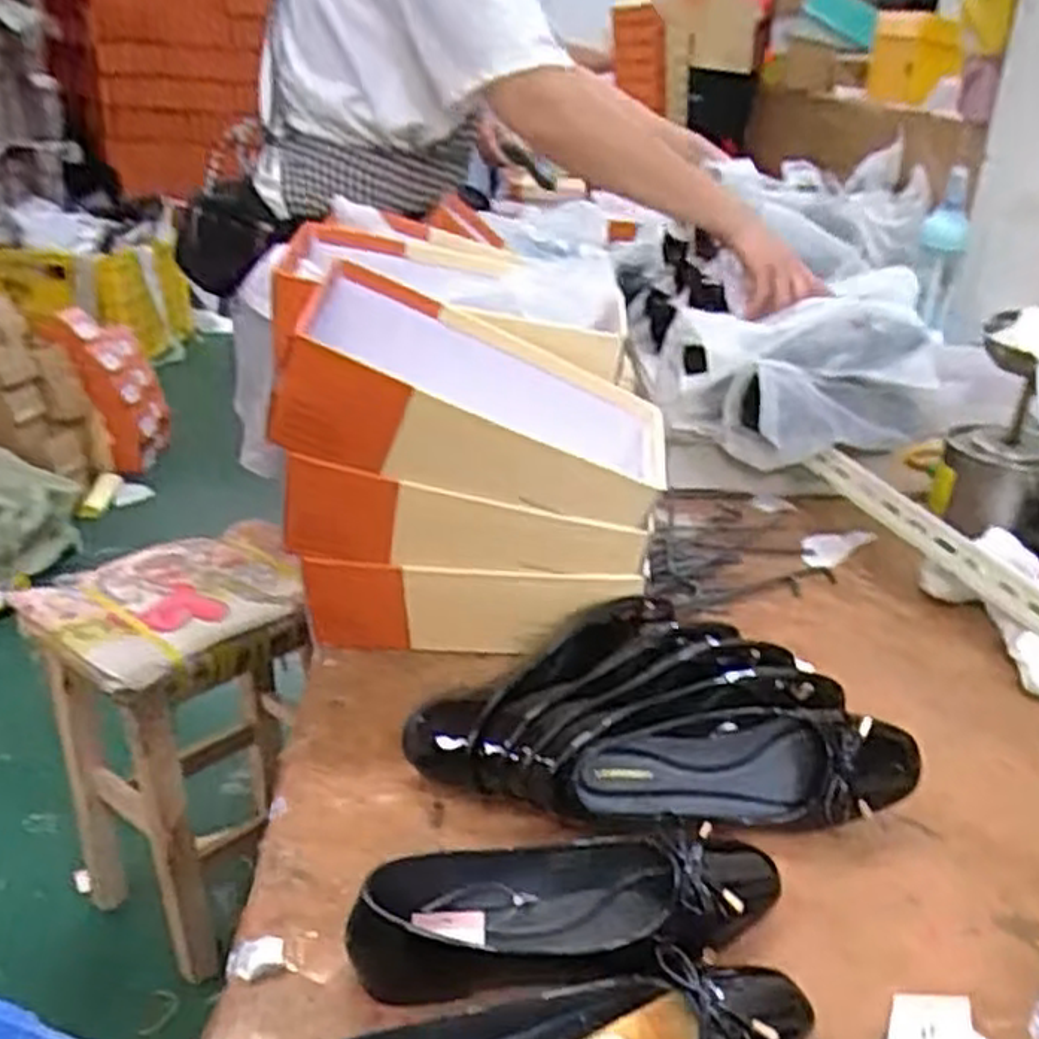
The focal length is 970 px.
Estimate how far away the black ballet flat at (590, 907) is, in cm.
55.8
